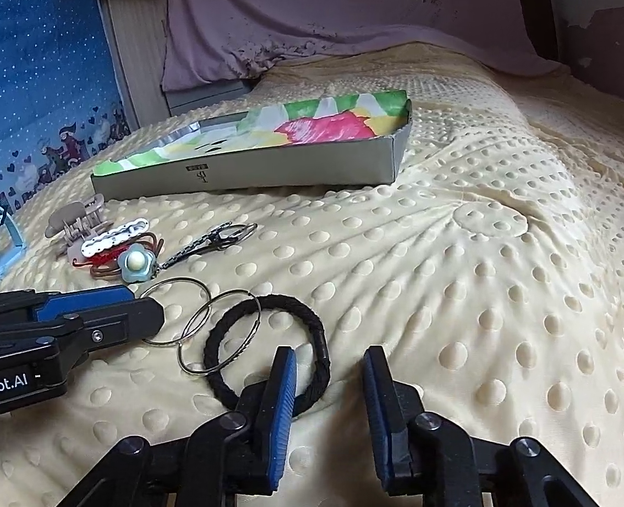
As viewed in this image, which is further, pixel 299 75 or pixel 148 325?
pixel 299 75

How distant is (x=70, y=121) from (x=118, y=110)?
0.248 metres

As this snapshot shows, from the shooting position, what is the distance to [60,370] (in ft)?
0.279

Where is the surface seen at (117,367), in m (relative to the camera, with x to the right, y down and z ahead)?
(-0.087, 0.049, 0.126)

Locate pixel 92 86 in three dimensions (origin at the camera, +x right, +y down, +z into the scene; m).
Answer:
(-0.806, -0.618, 0.934)

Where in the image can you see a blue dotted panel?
(20, 64)

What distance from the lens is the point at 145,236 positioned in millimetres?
234

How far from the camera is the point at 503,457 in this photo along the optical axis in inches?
2.32

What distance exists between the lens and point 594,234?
0.179 meters

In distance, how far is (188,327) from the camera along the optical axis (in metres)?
0.147

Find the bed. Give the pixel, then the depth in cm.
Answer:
[542, 284], 12.7 cm

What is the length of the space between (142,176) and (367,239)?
0.771ft

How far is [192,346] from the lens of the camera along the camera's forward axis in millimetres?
137

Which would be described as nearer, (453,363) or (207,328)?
(453,363)

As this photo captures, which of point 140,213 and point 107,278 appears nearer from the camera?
point 107,278

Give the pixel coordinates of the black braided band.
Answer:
(267, 350)

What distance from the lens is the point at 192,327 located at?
0.147 m

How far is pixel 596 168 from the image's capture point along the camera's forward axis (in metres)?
0.349

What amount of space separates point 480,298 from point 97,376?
0.556 feet

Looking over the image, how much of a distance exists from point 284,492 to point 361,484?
2.4 cm
